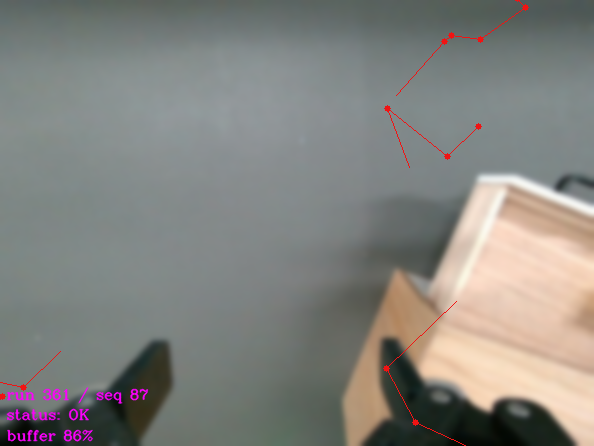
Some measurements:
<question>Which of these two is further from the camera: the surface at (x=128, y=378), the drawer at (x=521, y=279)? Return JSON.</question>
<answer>{"answer": "drawer at (x=521, y=279)"}</answer>
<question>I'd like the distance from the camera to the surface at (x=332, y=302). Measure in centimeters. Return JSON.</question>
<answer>{"answer_cm": 60}</answer>
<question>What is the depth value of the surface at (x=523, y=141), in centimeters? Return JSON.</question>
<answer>{"answer_cm": 53}</answer>
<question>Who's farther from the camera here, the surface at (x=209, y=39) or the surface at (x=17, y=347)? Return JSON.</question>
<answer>{"answer": "surface at (x=17, y=347)"}</answer>
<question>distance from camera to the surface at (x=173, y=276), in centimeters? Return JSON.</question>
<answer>{"answer_cm": 61}</answer>
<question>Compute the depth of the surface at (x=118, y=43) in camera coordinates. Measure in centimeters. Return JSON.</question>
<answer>{"answer_cm": 54}</answer>
